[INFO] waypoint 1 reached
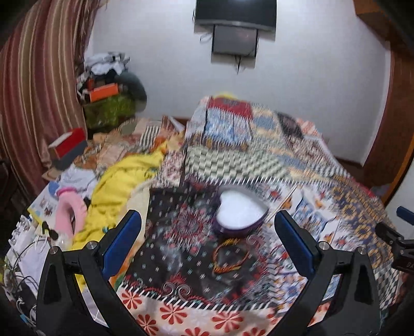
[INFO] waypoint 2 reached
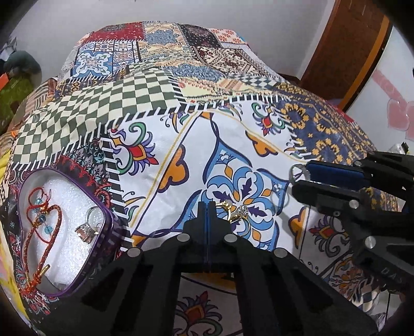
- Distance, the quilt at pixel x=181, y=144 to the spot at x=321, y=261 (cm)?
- 17.0 centimetres.
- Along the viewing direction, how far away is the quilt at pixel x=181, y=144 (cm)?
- 12.9 centimetres.
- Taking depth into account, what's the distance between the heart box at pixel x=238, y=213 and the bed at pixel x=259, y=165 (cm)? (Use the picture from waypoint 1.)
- 15.9 centimetres.
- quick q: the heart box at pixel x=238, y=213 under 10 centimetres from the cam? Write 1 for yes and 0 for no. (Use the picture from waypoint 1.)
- 0
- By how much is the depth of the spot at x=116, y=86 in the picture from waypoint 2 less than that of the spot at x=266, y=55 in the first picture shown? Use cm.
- 98.6 centimetres.
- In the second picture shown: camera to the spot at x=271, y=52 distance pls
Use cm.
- 135.5 centimetres.
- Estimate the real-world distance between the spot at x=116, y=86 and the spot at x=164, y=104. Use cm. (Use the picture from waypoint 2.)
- 8.0 centimetres.
